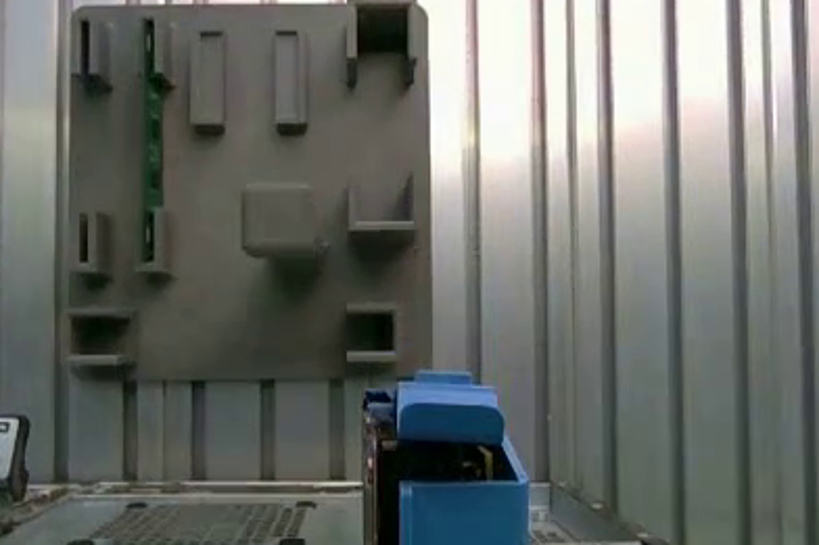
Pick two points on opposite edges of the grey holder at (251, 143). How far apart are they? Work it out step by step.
Real size ~ 21.3 cm
Edges: (248, 7), (248, 378)
Size in pixels = 378 - 7 = 371 px
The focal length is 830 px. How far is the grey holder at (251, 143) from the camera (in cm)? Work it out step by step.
Depth = focal length * real size / size in pixels = 830 * 21.3 / 371 = 47.7 cm
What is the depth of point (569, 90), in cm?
48.8
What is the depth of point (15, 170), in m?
0.48
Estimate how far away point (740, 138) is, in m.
0.49
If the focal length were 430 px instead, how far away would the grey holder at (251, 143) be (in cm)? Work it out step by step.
Depth = focal length * real size / size in pixels = 430 * 21.3 / 371 = 24.7 cm
